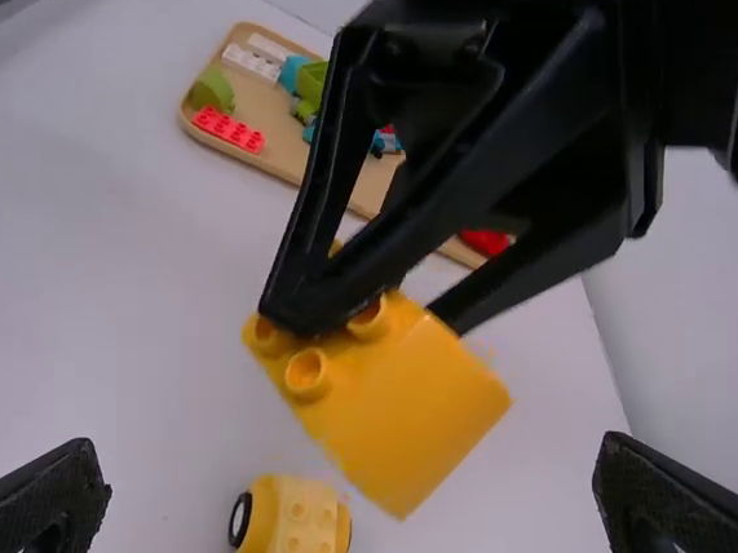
From the hand's current position, the yellow lego assembly located at 290,526 is to the left.
The left/right displacement of the orange-yellow studded block located at 388,390 relative to the tool tip is 0.7 cm to the right.
In camera coordinates, the yellow lego assembly located at 290,526 has a depth of 24.7 cm.
